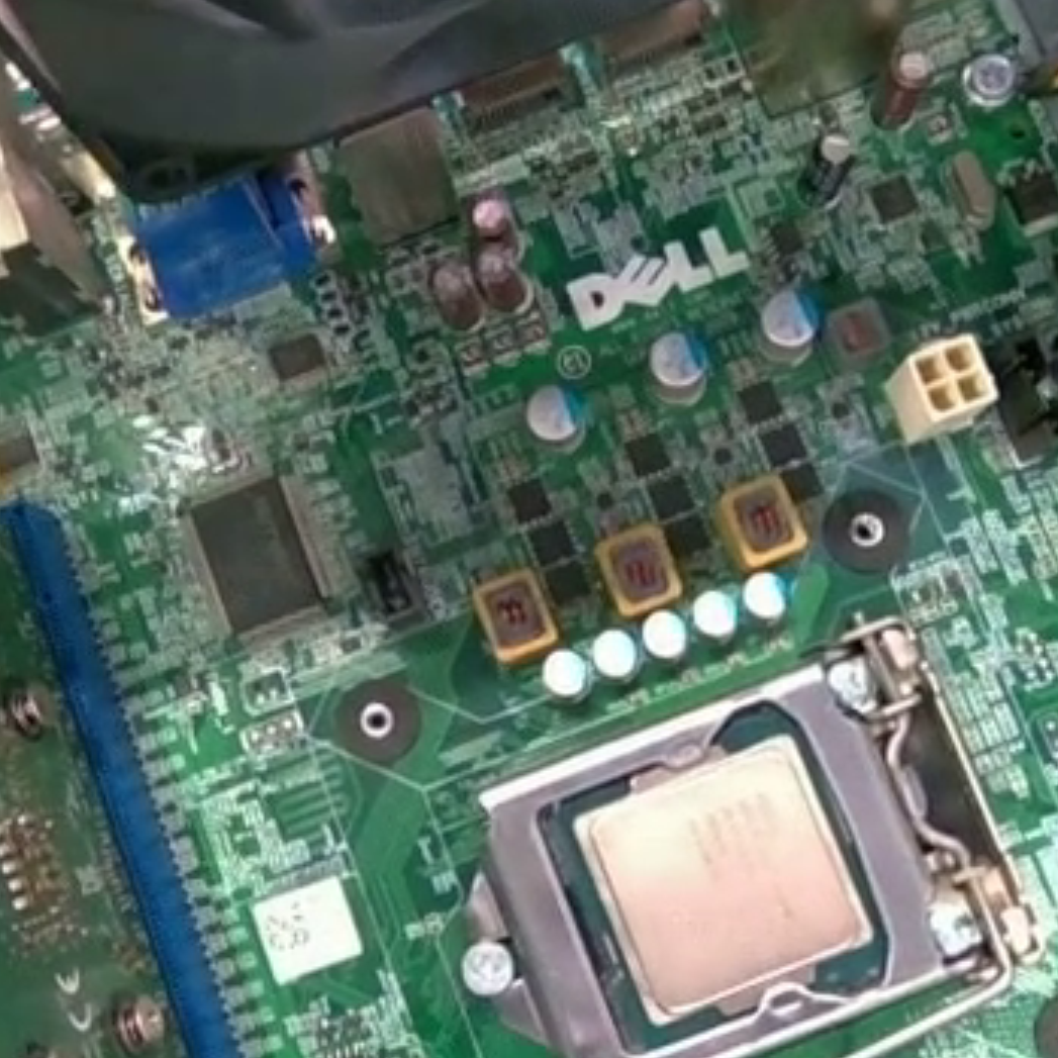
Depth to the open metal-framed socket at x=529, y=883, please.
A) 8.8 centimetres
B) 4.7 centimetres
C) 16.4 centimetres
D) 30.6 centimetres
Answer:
C
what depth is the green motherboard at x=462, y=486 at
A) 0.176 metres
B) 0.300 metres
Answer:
A
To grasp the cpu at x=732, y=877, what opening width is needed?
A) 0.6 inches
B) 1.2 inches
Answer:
B
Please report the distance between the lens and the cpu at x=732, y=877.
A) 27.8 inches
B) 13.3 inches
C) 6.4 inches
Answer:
C
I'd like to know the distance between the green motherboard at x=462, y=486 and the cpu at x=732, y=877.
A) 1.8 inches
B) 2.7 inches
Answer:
B
